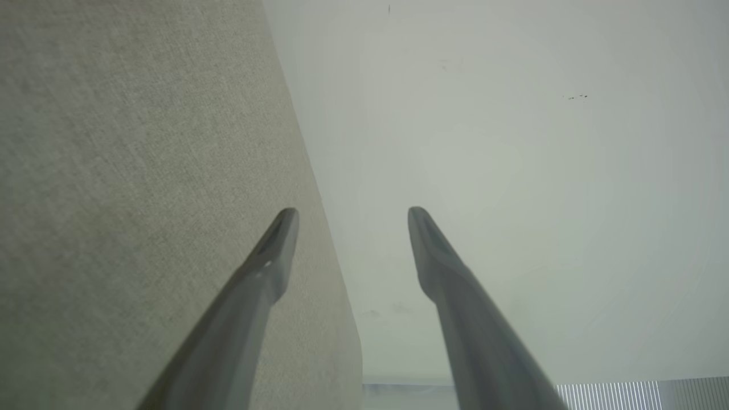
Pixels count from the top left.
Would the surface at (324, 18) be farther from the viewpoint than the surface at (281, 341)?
Yes
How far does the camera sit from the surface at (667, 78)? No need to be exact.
Around 520 mm
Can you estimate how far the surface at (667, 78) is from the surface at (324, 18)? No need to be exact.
Around 692 mm
